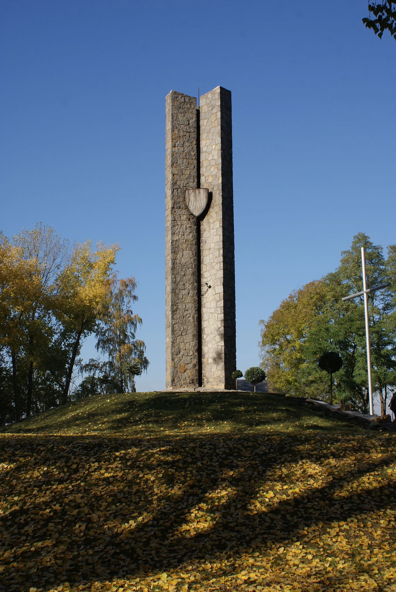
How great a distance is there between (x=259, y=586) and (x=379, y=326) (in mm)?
32858

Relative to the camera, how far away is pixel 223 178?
75.7 feet

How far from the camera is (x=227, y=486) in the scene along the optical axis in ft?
31.4

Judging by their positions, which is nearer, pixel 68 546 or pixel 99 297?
pixel 68 546

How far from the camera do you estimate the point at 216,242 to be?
22.7 metres

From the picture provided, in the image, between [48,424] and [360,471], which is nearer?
[360,471]

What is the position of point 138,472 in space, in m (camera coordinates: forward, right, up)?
(10.04, -1.17, -3.46)

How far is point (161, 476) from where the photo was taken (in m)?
9.86

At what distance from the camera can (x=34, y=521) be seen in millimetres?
8484

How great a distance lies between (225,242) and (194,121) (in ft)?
20.2

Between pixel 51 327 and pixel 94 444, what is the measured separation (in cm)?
2352

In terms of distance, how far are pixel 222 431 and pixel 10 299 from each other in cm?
1930

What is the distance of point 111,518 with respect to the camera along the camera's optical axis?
27.9ft

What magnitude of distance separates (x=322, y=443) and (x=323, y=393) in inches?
1165

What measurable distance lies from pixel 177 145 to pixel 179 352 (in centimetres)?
953

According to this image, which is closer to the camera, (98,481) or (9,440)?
(98,481)

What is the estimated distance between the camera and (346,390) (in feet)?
123

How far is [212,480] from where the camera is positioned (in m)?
9.77

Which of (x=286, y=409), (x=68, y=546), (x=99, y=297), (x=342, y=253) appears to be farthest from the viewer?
(x=342, y=253)

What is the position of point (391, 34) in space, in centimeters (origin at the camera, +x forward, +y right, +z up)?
(1024, 388, 523)

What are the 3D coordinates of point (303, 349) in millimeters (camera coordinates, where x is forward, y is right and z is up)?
(37938, 7855, -3974)

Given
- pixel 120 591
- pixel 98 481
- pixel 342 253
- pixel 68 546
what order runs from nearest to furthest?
pixel 120 591 → pixel 68 546 → pixel 98 481 → pixel 342 253

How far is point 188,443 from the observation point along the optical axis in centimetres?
1164
